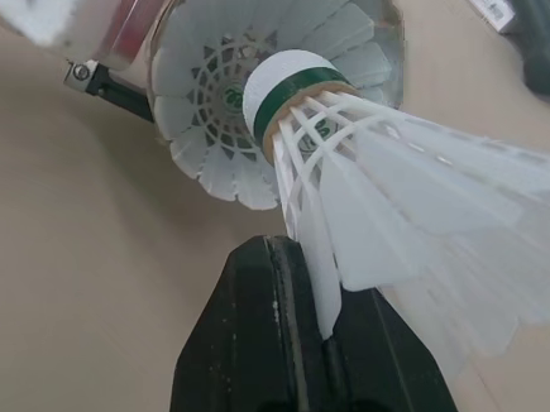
- For the point at <219, 173> and the point at <500, 346>, whose distance to the camera is larger? Use a full sentence.
- Checking the point at <219, 173> against the point at <500, 346>, the farther from the camera turns out to be the point at <219, 173>.
- Okay, the point at <85, 250> versus the point at <237, 29>: which one's closer to the camera? Use a full sentence.
- Of the point at <85, 250> and the point at <237, 29>, the camera is closer to the point at <237, 29>.
- What's the z-distance of the point at <492, 152> from the camera? Use a full sentence.
- In camera coordinates, the point at <492, 152> has a depth of 84mm.
- What's the distance from my viewpoint to the point at <357, 161>? Use a full sentence.
- Seen from the camera, the point at <357, 161> lies at a depth of 87mm.
- Looking at this photo, what's the depth of the point at <283, 123>? Use a full sentence.
- The distance from the camera to the point at <283, 123> is 104mm.
- Judging from the image, how far is the point at <219, 173> from the point at <500, 346>? Use a full sentence.
- Measured point to point, the point at <219, 173> and the point at <500, 346> are 93mm apart.
